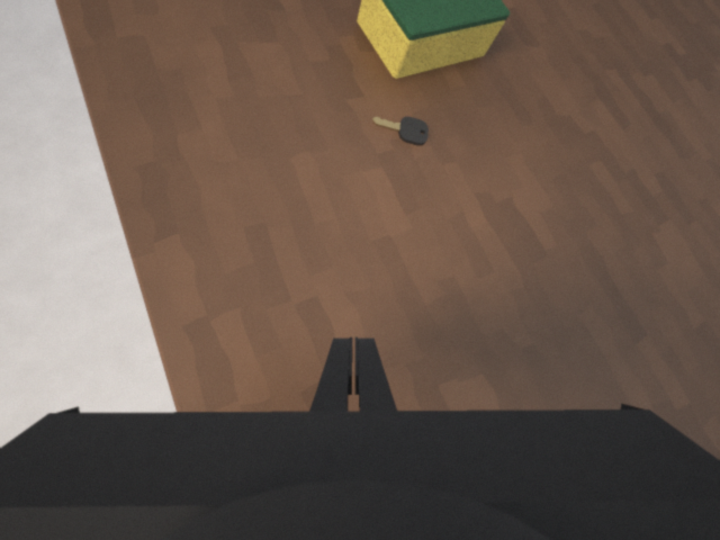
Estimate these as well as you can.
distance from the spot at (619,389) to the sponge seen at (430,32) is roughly 26.6 centimeters
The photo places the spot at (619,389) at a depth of 23.2 centimeters.
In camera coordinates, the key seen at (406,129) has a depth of 25.8 centimeters.
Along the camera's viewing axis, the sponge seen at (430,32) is 24.6 centimeters out.
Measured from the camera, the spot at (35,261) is 76.4 centimeters away.
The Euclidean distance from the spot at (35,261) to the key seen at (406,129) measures 88.3 centimeters.
